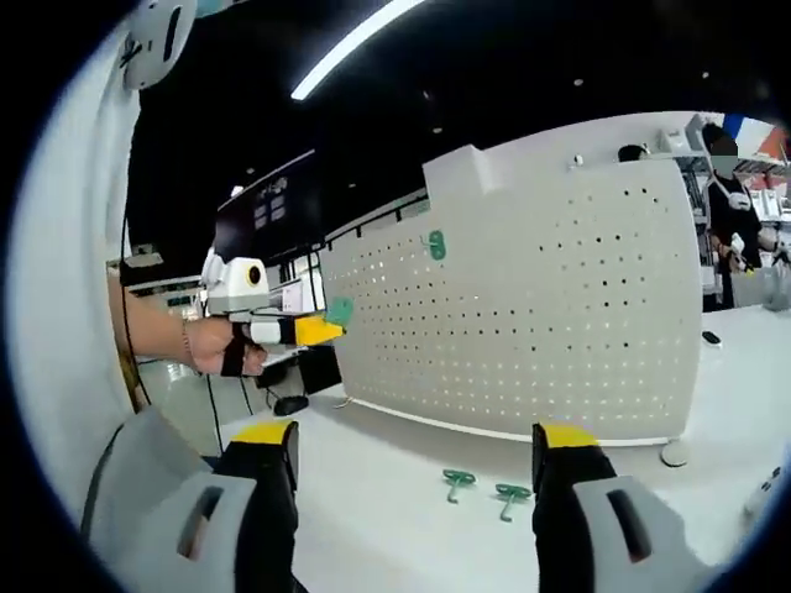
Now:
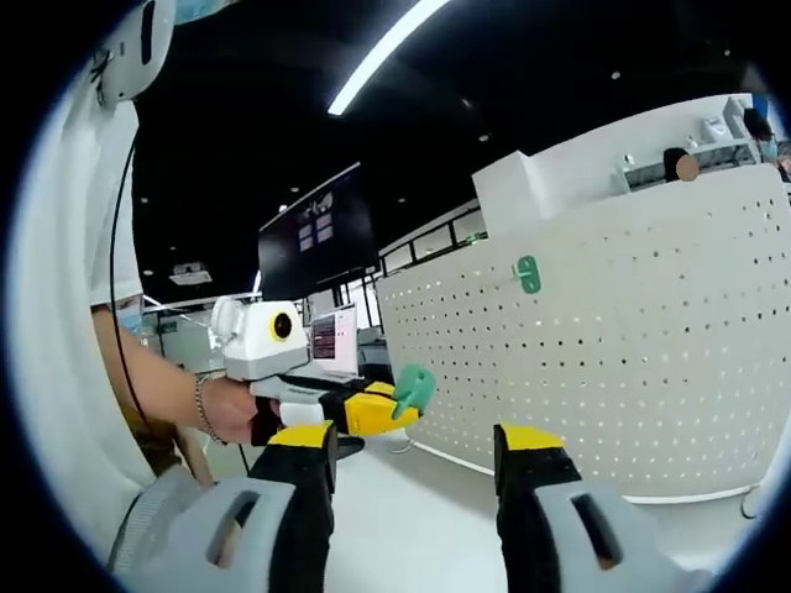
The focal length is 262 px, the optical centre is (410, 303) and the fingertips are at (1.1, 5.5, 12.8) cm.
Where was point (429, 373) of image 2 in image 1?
[349, 299]
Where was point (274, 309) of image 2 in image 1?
[249, 263]
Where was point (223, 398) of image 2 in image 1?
[205, 331]
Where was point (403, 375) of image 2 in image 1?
[333, 302]
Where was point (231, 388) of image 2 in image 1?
[213, 322]
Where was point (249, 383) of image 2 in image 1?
[228, 314]
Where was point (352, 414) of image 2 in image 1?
[299, 328]
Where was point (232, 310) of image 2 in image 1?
[218, 263]
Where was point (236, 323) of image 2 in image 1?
[221, 272]
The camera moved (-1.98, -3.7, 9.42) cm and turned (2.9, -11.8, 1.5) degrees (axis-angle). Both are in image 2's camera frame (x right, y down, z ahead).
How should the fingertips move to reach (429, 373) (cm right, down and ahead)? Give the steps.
In image 1: (349, 299)
Lens distortion: small
Without the rotation = (349, 299) rotated by (-2.9, 11.8, -1.5) degrees = (404, 313)
Parallax in y = 313 - 373 = -60 px
Pixels from centre = 313 - 303 = 10 px
Depth = (focal length * move down - pixels from centre * move ahead) / parallax = (262 * (-3.7) - 10 * 9.42) / (-60) = (-969.4 - 94.2) / (-60) = -1063.6 / (-60) = 17.7 cm
Right of the camera ~ 1.3 cm
Down from the camera ~ 4.9 cm
Offset = (right, down, depth) - fingertips = (1.3, 4.9, 17.7) - (1.1, 5.5, 12.8) = (0.2, -0.6, 4.9) cm
Would the fingertips close on that exact spot? no
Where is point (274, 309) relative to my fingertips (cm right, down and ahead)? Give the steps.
In image 1: (249, 263)
Lens distortion: too large to triangulate
Depth by eye ~ 20.3 cm
Right of the camera ~ -11.6 cm
Down from the camera ~ 0.5 cm
Offset = (right, down, depth) - fingertips = (-11.6, 0.5, 20.3) - (1.1, 5.5, 12.8) = (-12.7, -5.0, 7.5) cm
Would the fingertips close on that exact spot? no
